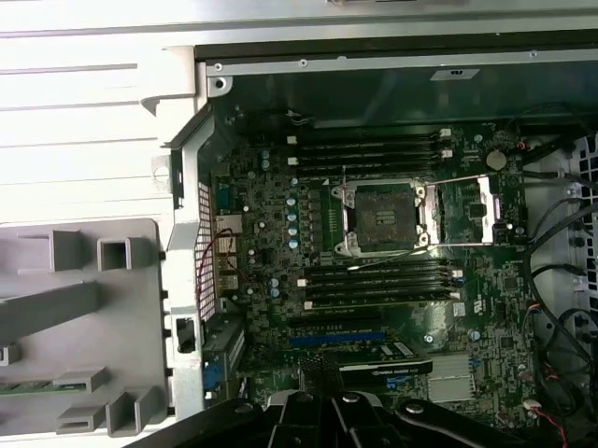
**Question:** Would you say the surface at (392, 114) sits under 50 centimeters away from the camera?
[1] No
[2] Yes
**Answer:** 2

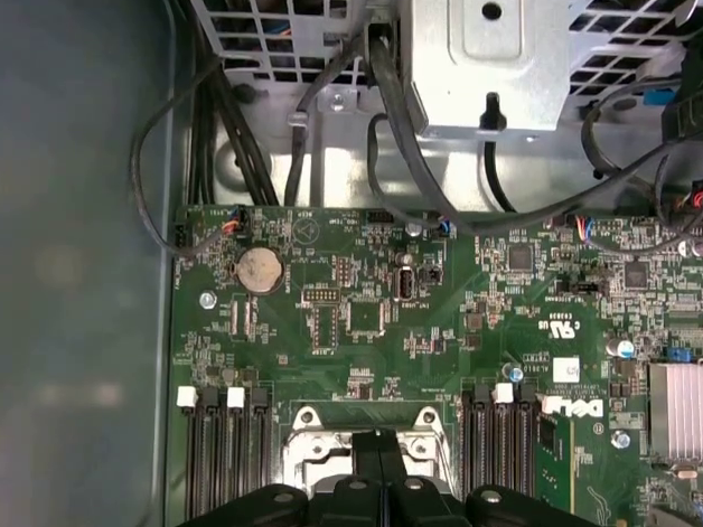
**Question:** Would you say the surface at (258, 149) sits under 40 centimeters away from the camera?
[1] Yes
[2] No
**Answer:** 1

